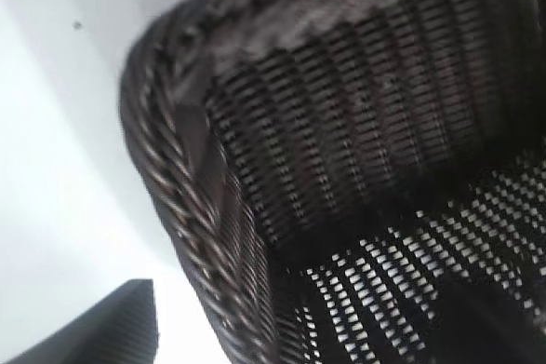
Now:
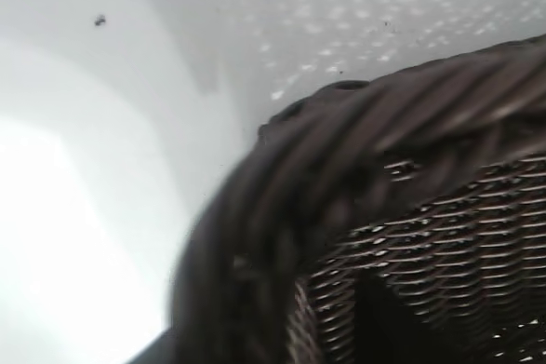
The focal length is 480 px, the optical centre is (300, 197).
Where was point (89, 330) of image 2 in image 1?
[103, 250]
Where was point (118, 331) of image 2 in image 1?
[124, 249]
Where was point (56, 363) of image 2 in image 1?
[83, 278]
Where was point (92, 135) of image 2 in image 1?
[87, 104]
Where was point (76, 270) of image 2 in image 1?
[89, 203]
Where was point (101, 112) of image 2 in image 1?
[91, 87]
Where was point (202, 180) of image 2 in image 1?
hidden
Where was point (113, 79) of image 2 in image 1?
[96, 64]
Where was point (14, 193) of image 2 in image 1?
[41, 150]
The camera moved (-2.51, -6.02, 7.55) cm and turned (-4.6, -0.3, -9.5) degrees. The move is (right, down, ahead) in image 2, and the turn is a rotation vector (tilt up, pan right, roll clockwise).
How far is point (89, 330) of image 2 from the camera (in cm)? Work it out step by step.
Match in image 1: (103, 250)
Lens distortion: small
With the camera's turn undone = (103, 250) rotated by (4.6, 0.3, 9.5) degrees = (104, 179)
Parallax in y = 179 - 330 = -151 px
Pixels from centre = 179 - 197 = -18 px
Depth = (focal length * move down - pixels from centre * move ahead) / parallax = (480 * (-6.02) - (-18) * 7.55) / (-151) = (-2889.6 - (-135.9)) / (-151) = -2753.7 / (-151) = 18.2 cm
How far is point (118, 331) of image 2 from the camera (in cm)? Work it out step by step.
Match in image 1: (124, 249)
Lens distortion: small
With the camera's turn undone = (124, 249) rotated by (4.6, 0.3, 9.5) degrees = (124, 181)
Parallax in y = 181 - 331 = -150 px
Pixels from centre = 181 - 197 = -16 px
Depth = (focal length * move down - pixels from centre * move ahead) / parallax = (480 * (-6.02) - (-16) * 7.55) / (-150) = (-2889.6 - (-120.8)) / (-150) = -2768.8 / (-150) = 18.5 cm
